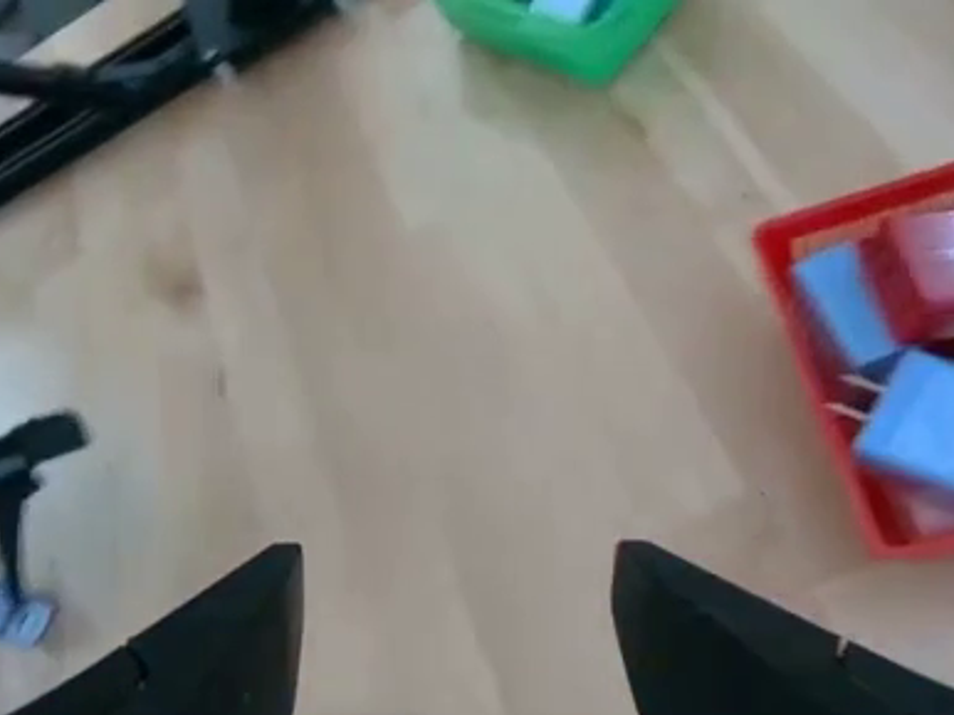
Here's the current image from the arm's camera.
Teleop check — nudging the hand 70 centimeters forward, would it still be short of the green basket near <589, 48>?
No
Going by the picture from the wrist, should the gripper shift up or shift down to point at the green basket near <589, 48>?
Up
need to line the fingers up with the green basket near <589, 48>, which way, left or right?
Right
